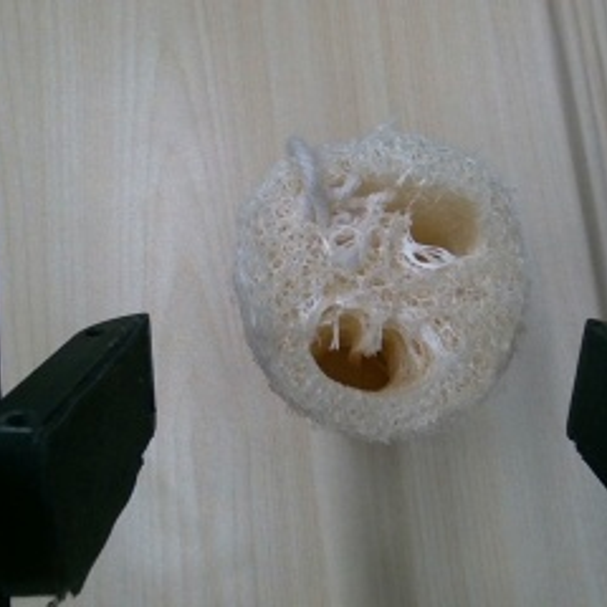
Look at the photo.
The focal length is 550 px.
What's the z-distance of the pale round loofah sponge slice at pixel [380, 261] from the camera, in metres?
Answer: 0.11
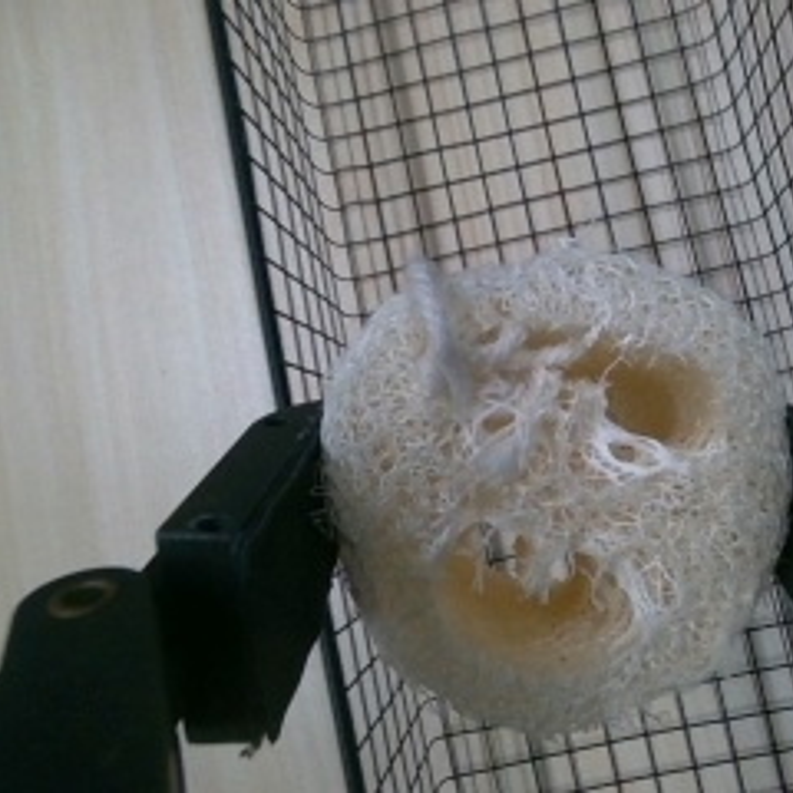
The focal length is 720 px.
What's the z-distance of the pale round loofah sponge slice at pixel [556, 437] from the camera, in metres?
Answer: 0.07
